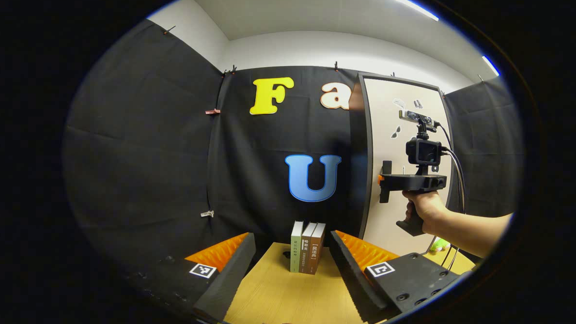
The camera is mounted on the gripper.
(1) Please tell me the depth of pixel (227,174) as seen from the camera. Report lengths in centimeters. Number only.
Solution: 87.7
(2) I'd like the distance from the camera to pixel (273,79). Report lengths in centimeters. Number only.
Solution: 89.7
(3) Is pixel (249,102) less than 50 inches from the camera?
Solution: Yes
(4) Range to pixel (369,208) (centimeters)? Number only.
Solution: 43.4
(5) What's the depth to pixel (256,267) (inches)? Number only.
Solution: 22.9
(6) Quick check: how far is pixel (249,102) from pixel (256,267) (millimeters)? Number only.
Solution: 1064
